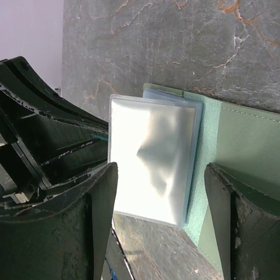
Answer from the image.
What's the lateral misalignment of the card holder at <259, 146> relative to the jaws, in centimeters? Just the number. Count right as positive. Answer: +5.1
